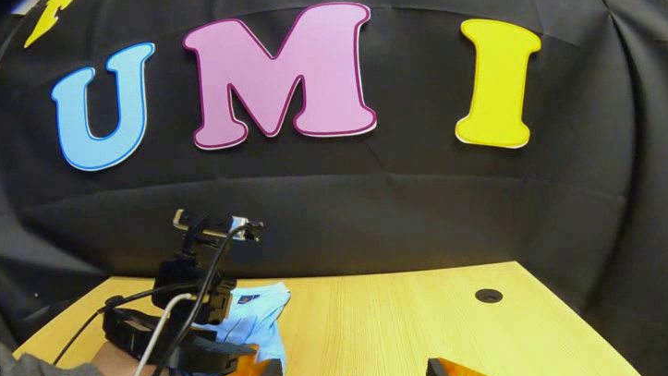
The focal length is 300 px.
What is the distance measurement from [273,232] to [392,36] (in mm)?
504

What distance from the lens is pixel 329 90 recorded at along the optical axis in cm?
51.4

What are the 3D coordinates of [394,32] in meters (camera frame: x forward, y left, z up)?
(0.479, -0.104, 0.337)

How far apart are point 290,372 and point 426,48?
2.117 ft

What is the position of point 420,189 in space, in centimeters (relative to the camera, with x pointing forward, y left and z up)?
(57.0, -17.2, -0.1)

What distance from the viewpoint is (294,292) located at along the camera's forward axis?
0.561 m

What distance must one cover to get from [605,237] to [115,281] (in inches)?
55.04

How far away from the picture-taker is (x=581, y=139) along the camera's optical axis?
503 mm

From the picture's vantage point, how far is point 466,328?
14.75 inches

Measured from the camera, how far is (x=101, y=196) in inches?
21.75

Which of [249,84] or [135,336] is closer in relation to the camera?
[135,336]

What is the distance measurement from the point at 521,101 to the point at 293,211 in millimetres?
536

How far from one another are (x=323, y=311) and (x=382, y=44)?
56.1 centimetres

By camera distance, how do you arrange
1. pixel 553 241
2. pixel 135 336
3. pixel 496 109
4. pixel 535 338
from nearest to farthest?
pixel 135 336
pixel 535 338
pixel 496 109
pixel 553 241

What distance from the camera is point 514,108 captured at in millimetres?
500

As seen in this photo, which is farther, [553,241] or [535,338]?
[553,241]

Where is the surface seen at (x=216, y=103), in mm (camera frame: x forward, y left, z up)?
(514, 222, 188)

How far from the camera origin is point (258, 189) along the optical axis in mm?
573

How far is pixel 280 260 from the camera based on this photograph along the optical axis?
0.634m

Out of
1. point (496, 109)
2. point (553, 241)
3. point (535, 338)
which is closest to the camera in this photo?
point (535, 338)

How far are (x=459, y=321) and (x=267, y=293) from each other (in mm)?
376

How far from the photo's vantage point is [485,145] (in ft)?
1.752

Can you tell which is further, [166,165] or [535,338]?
[166,165]
